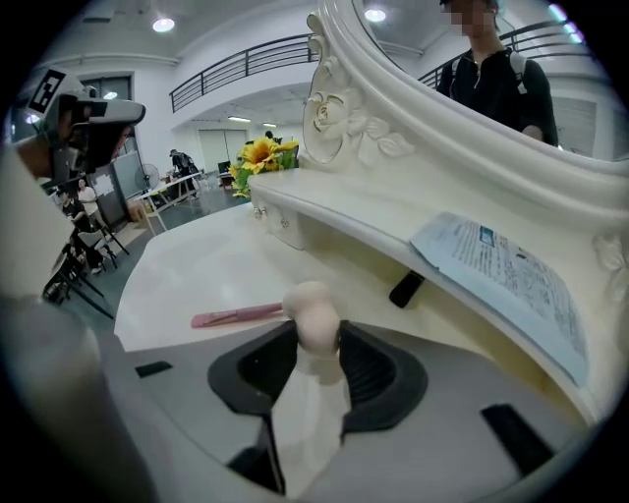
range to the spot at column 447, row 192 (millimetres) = 122
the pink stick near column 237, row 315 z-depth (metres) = 0.130
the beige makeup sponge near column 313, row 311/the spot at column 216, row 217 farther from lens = spot at column 216, row 217
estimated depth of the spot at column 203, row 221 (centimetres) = 32.3
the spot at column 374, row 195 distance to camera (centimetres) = 15.1
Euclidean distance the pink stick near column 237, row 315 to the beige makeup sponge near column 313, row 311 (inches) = 3.3
